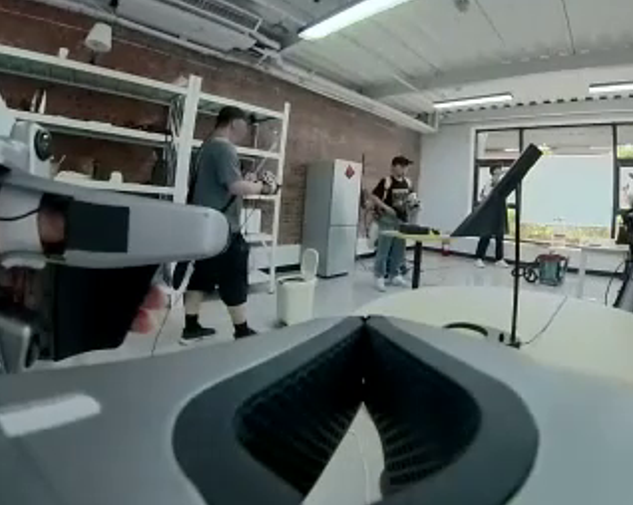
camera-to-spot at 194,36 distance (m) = 2.23
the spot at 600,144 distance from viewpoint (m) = 2.95
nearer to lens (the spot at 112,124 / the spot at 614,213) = spot at 112,124
